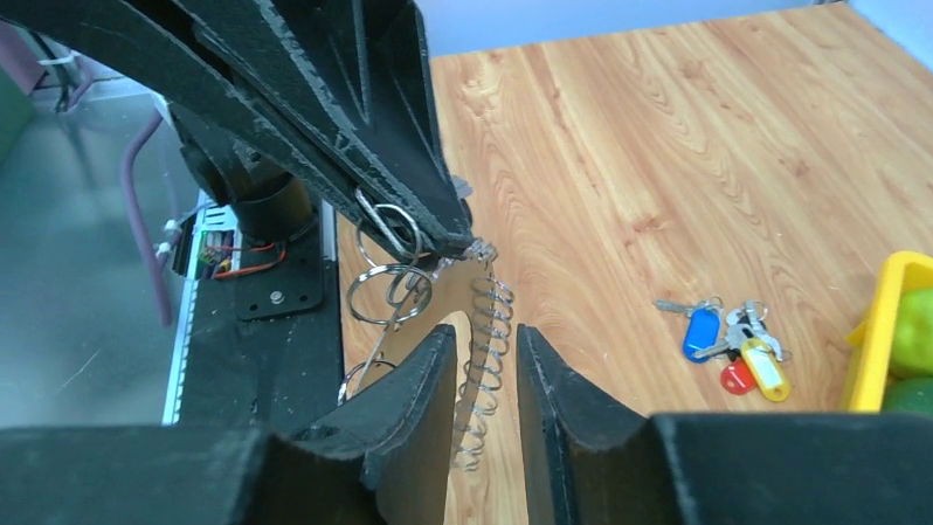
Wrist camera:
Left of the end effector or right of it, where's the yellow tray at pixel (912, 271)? right
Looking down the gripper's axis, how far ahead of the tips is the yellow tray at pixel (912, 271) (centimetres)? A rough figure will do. around 15 centimetres
